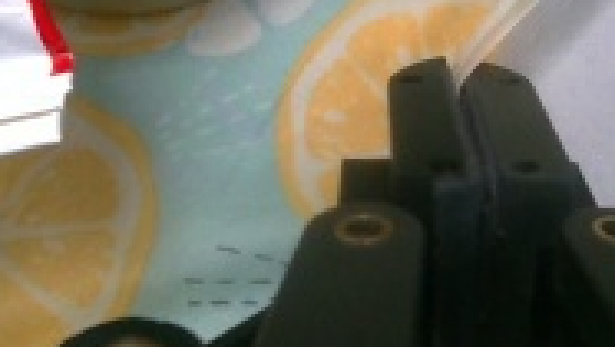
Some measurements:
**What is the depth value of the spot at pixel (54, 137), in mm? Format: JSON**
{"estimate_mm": 76}

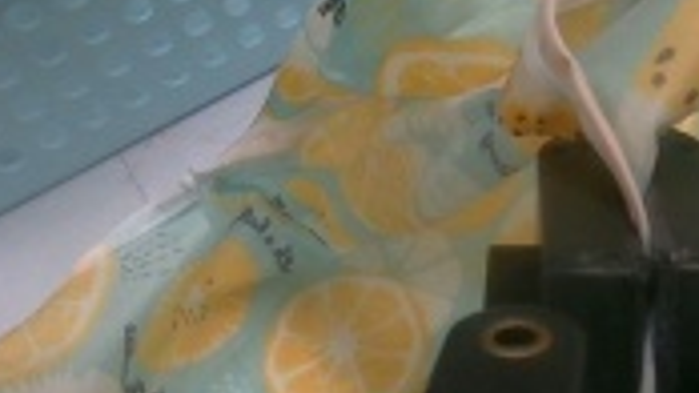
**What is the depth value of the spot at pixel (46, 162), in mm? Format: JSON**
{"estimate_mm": 325}

